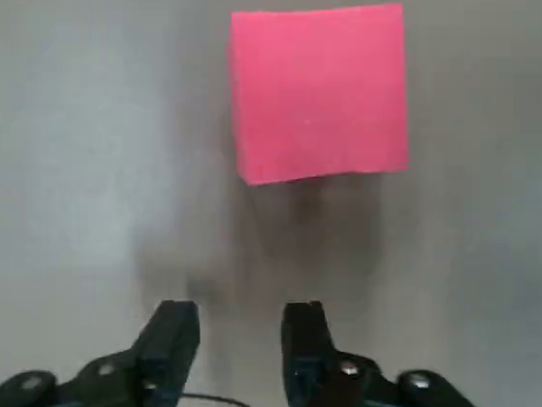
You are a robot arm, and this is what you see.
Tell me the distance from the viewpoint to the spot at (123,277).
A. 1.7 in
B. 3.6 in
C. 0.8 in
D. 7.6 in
D. 7.6 in
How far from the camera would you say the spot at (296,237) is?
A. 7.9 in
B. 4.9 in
A. 7.9 in
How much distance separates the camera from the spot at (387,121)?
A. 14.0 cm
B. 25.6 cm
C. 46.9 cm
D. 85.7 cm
A. 14.0 cm
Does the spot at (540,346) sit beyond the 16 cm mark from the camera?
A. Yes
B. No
A. Yes
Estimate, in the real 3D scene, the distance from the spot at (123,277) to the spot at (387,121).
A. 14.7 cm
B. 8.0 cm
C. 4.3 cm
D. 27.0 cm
A. 14.7 cm
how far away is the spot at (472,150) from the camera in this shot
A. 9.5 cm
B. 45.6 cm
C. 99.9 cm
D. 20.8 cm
D. 20.8 cm
